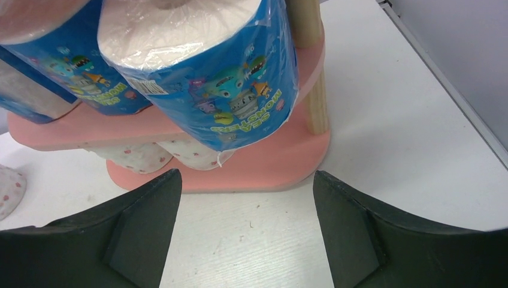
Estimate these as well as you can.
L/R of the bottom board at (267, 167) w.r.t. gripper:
Right.
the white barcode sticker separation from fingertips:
7.2 centimeters.
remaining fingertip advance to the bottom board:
13.1 centimeters.
